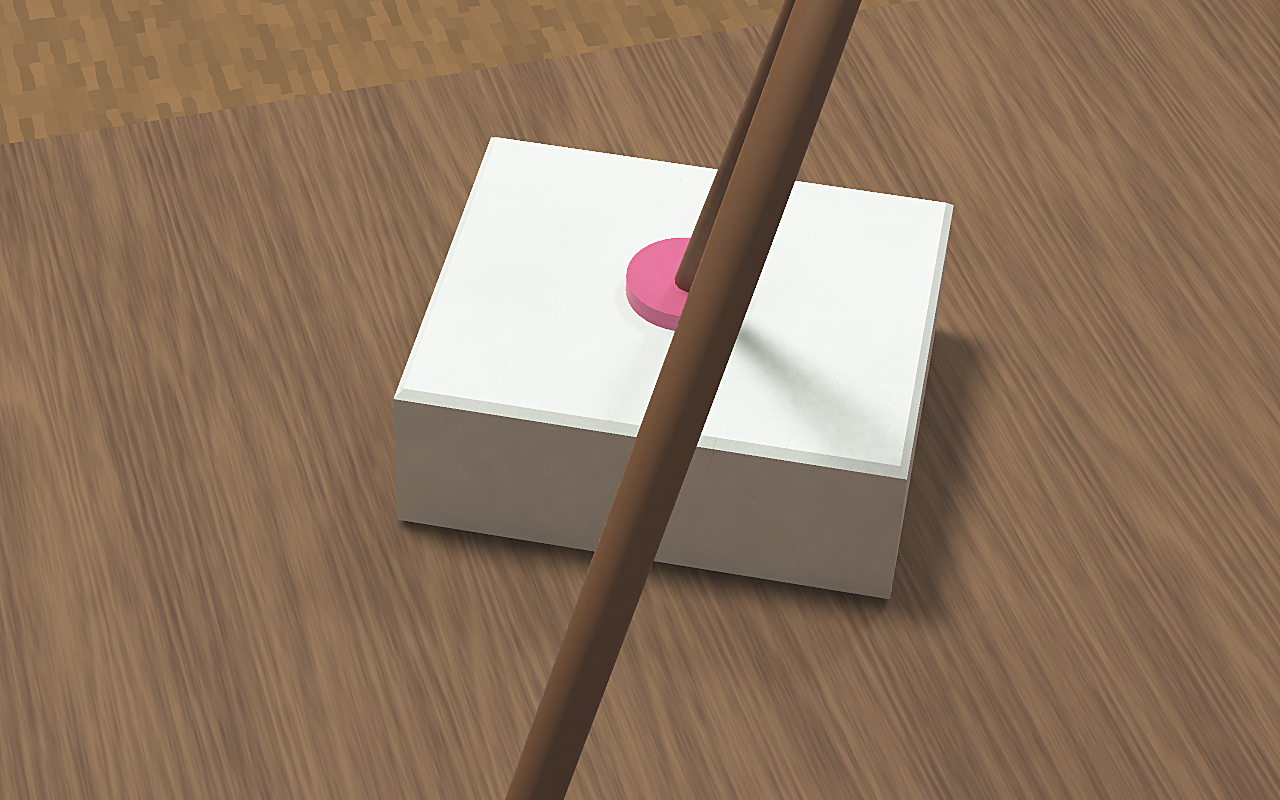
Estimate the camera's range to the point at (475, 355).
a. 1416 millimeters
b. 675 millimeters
b.

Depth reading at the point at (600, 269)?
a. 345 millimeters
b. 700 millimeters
b.

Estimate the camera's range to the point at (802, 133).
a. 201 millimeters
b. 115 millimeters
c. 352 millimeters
c.

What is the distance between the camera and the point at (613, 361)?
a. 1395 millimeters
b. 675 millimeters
b.

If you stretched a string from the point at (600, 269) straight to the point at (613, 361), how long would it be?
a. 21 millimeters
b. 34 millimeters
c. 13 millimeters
b.

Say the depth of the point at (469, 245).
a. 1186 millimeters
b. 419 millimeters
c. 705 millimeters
c.

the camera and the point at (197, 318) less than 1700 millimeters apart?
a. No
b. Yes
b.

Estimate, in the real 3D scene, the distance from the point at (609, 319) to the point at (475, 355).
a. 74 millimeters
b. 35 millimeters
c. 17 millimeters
b.

